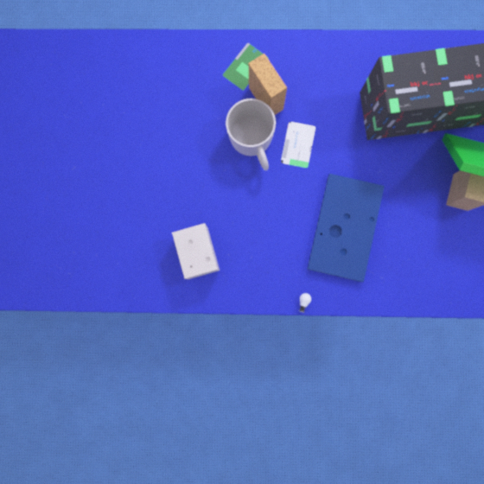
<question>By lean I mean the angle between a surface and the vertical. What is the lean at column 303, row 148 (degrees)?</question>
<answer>90</answer>
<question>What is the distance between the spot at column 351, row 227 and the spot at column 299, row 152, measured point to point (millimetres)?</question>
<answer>181</answer>
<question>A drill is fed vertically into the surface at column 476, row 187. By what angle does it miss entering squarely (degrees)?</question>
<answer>0</answer>
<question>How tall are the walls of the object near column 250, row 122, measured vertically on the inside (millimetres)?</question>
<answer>73</answer>
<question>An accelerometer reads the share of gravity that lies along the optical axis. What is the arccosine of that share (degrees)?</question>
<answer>5</answer>
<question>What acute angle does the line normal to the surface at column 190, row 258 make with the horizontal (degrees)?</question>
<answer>90</answer>
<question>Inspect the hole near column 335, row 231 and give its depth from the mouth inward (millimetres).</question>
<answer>8</answer>
